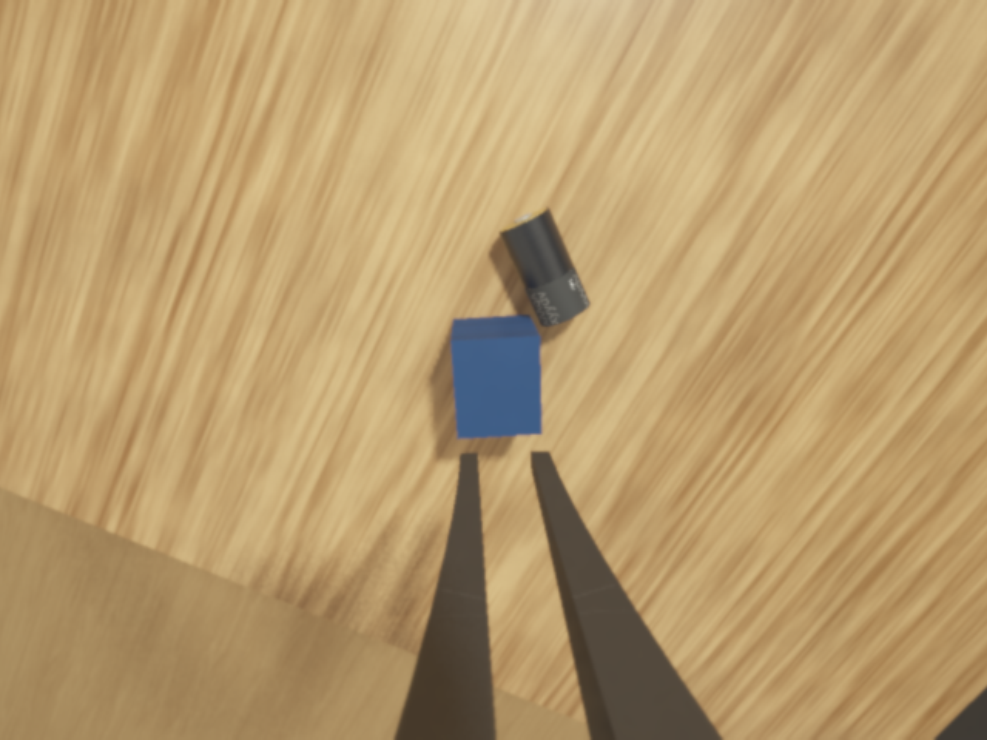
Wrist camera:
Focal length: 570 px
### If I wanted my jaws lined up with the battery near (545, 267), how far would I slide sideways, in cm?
2.6 cm right.

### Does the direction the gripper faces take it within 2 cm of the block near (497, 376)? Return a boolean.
True

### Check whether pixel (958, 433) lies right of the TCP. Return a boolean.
True

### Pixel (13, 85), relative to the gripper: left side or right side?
Left.

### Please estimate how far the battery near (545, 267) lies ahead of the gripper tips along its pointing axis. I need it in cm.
~11.3 cm.

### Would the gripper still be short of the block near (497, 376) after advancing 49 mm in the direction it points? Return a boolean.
True

